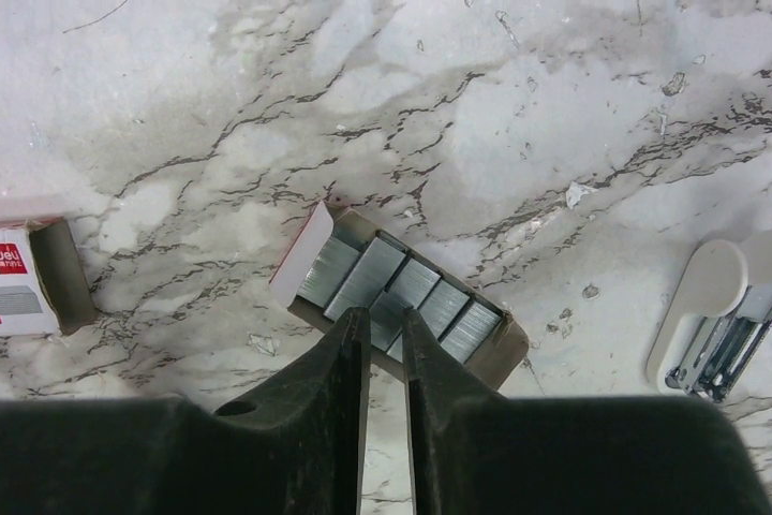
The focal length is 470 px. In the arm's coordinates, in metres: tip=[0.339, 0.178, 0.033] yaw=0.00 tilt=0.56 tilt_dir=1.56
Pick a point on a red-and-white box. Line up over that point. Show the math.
Red-and-white box: pixel (15, 281)
Spot straight below the gripper: (386, 307)
Error right in the image ≈ -0.116 m
Error up in the image ≈ 0.014 m
Image right, in the arm's axes = (cos(yaw), sin(yaw)) = (cos(0.00), sin(0.00)) = (1.000, 0.000)
Image up, in the arm's axes = (-sin(yaw), cos(yaw)) = (0.000, 1.000)
Move = error right * image right + error up * image up = -0.116 * (1.000, 0.000) + 0.014 * (0.000, 1.000) = (-0.116, 0.014) m
Goal = tip + move = (0.339, 0.178) + (-0.116, 0.014) = (0.223, 0.192) m
Distance to move = sqrt((-0.116)^2 + 0.014^2) = 0.117 m
Lined up before the move (within 0.02 m)? 0.117 >= 0.02, so no
